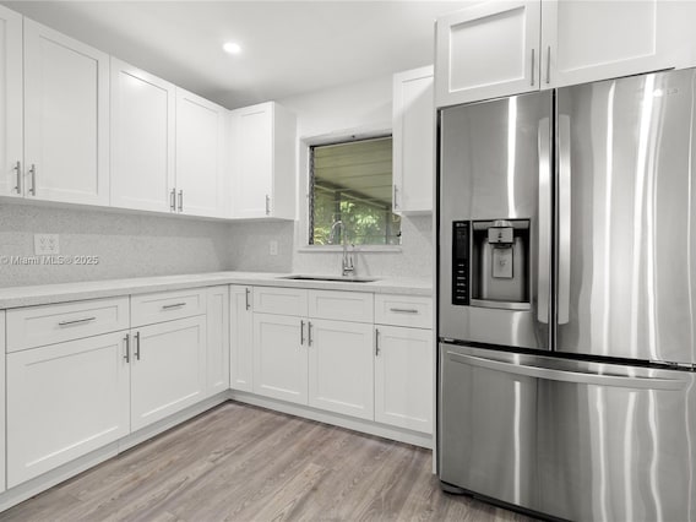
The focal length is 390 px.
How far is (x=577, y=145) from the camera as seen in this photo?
158cm

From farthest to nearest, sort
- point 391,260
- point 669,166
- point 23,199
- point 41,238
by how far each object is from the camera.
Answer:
1. point 391,260
2. point 41,238
3. point 23,199
4. point 669,166

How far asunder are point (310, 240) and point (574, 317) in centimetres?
221

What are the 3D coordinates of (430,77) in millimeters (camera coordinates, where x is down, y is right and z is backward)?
(-1136, 509, -2455)

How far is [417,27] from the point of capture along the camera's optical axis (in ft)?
7.84

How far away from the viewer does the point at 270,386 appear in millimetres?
2713

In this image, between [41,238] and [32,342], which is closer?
[32,342]

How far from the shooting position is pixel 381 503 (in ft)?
5.86

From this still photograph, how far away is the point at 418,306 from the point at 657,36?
1.52m

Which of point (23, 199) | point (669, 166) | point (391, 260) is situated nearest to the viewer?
point (669, 166)

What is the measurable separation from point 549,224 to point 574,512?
1154mm

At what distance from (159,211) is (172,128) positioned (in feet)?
1.98

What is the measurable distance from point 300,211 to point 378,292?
134 cm

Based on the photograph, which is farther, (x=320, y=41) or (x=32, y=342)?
(x=320, y=41)

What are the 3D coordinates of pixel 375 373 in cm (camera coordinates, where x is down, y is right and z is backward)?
(67, 16, -236)

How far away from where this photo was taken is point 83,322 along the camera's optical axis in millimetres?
1910

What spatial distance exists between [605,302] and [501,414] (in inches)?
24.7

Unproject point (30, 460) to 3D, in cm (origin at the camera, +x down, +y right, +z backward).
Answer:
(88, -141, -169)

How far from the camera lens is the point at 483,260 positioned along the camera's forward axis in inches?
70.1

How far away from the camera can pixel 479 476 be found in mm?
1785

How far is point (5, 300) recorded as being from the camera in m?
1.60

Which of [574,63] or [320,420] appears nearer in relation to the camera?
[574,63]

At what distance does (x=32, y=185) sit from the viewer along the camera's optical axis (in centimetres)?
193
